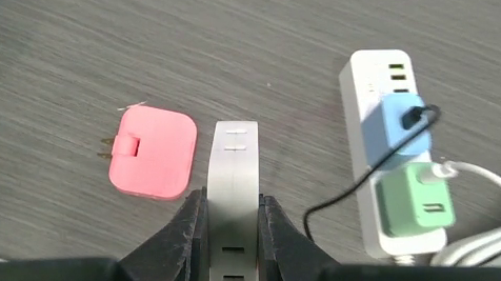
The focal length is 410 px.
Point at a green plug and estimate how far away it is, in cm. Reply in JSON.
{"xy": [415, 208], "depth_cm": 24.1}
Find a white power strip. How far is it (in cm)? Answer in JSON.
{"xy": [375, 73], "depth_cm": 31.9}
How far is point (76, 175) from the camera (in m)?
0.31
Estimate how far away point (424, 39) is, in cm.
36.8
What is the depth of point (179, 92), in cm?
33.3
